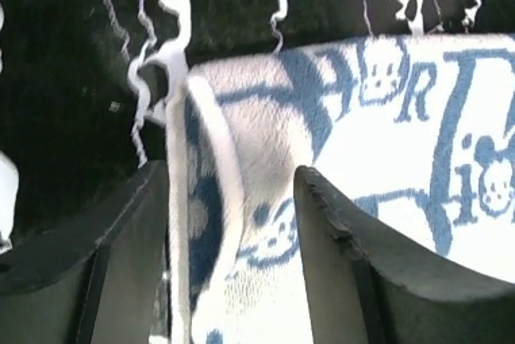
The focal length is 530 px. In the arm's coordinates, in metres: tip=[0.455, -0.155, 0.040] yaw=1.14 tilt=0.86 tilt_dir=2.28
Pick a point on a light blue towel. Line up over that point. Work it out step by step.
Light blue towel: pixel (498, 148)
Where the gripper would land: (223, 176)
Gap right in the picture: about 0.135 m
Gap up in the picture: about -0.003 m
Picture right, in the arm's axes = (cos(yaw), sin(yaw)) = (cos(1.14), sin(1.14)) = (0.418, 0.909)
Picture up, in the arm's axes = (-sin(yaw), cos(yaw)) = (-0.909, 0.418)
Move = gap right * picture right + gap up * picture up = 0.135 * (0.418, 0.909) + (-0.003) * (-0.909, 0.418) = (0.059, 0.121) m
Goal = tip + move = (0.455, -0.155) + (0.059, 0.121) = (0.514, -0.034) m
Length of the move = sqrt(0.059^2 + 0.121^2) = 0.135 m
Lined up to begin with (within 0.02 m)? 0.135 >= 0.02, so no
